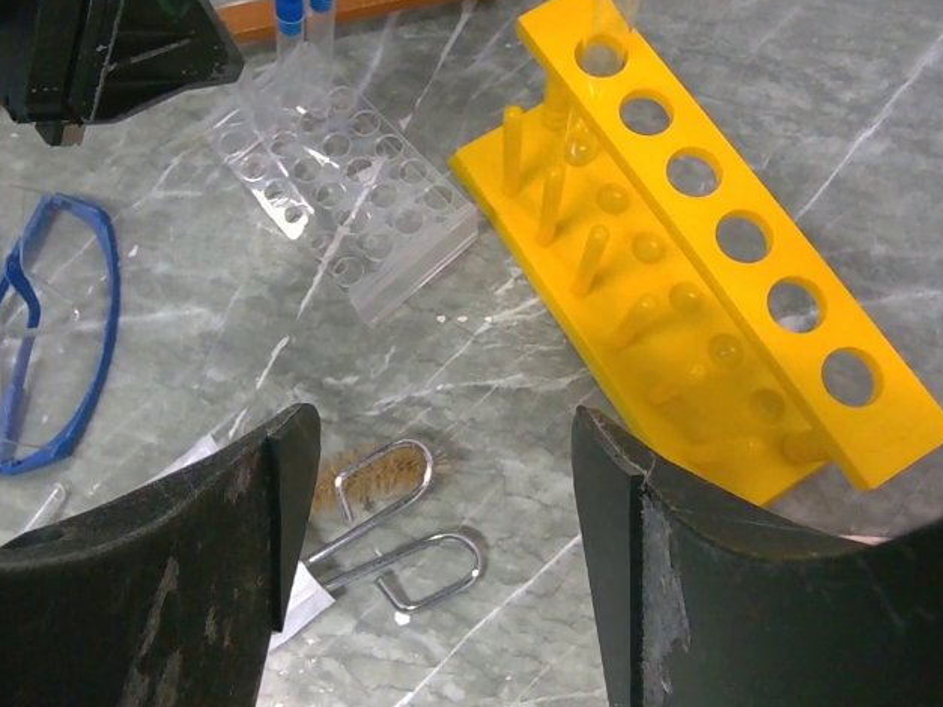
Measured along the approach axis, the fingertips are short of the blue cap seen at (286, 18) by 21.3 cm.
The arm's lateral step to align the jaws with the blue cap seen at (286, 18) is 7.6 cm to the left.
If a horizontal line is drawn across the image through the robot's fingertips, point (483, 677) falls below it.
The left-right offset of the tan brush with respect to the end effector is 3.2 cm to the left.
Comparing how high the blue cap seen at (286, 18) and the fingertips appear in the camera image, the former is higher.
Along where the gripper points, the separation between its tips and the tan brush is 6.7 cm.
